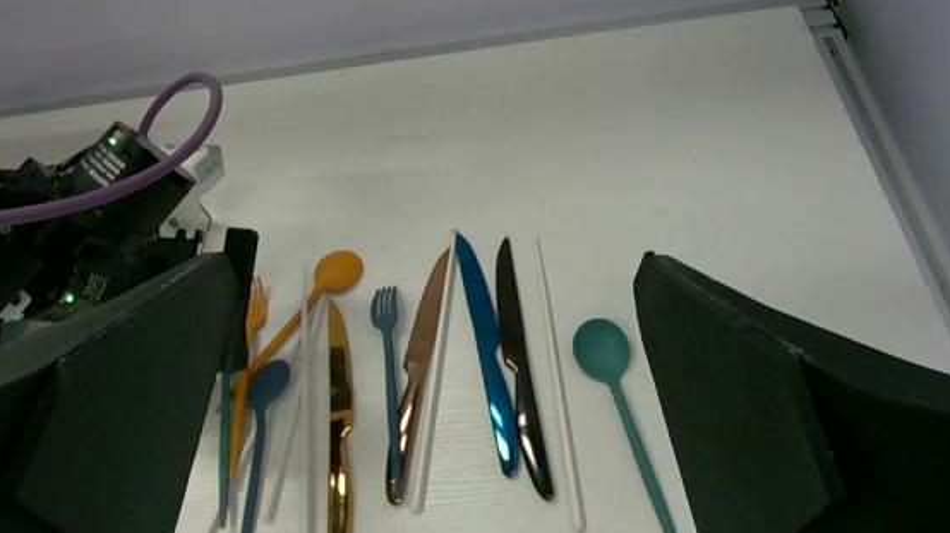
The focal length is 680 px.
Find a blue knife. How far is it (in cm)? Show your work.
Position in the image: (482, 314)
Endpoints: (467, 242), (515, 473)
Apparent size = √((515 - 467)² + (473 - 242)²) = 236 px
Actual size ≈ 19.7 cm
Depth = focal length × actual size / apparent size = 680 × 19.7 / 236 = 56.8 cm
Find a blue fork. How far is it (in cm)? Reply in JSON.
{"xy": [384, 305], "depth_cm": 57.0}
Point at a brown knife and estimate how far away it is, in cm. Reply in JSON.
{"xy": [422, 340], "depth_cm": 55.1}
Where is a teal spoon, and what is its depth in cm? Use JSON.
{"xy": [601, 347], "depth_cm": 50.2}
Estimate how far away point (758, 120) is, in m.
0.62
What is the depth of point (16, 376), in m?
0.08
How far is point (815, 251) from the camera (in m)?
0.53
